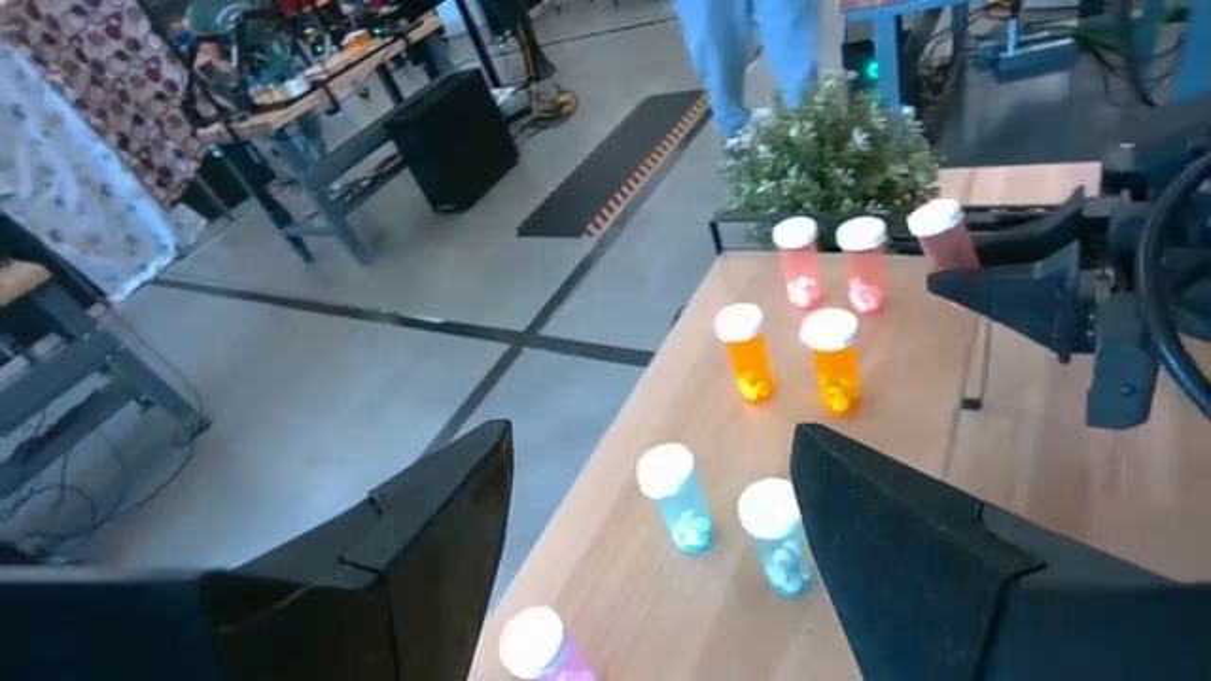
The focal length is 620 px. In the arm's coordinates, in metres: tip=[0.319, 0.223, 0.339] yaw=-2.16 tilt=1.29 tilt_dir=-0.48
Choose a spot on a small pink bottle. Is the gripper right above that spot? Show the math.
Small pink bottle: pixel (863, 229)
Spot straight below the gripper: below the image
Error right in the image ≈ 0.108 m
Error up in the image ≈ 0.269 m
Image right, in the arm's axes = (cos(yaw), sin(yaw)) = (cos(-2.16), sin(-2.16)) = (-0.556, -0.831)
Image up, in the arm's axes = (-sin(yaw), cos(yaw)) = (0.831, -0.556)
Move = error right · image right + error up · image up = 0.108 · (-0.556, -0.831) + 0.269 · (0.831, -0.556) = (0.163, -0.239) m
Target = tip + move = (0.319, 0.223) + (0.163, -0.239) = (0.482, -0.016) m
Distance to move = √(0.163² + (-0.239)²) = 0.289 m
Lined up (within 0.02 m)? 0.289 ≥ 0.02, so no
